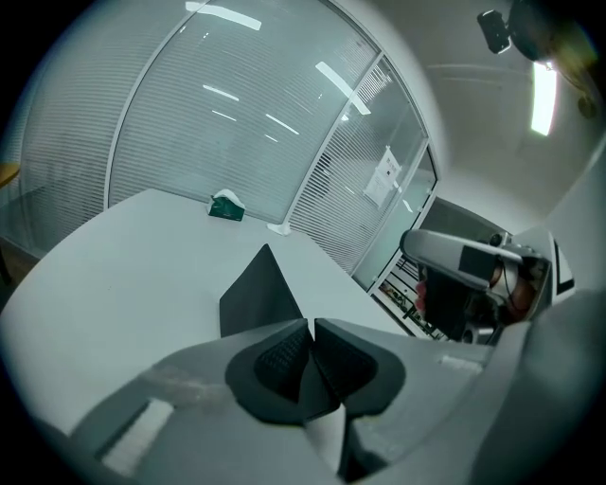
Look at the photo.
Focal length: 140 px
1. Please identify which of point x=251, y=245 and point x=400, y=146 is nearest the camera.
It's point x=251, y=245.
2. farther from camera: point x=191, y=287 or point x=301, y=178?
Farther: point x=301, y=178
3. How far is point x=217, y=314 from me, looking through this camera? Roughly is fine.
8 in or so.
4. Say the depth of point x=393, y=265. Roughly is fine.
Depth: 82 in.
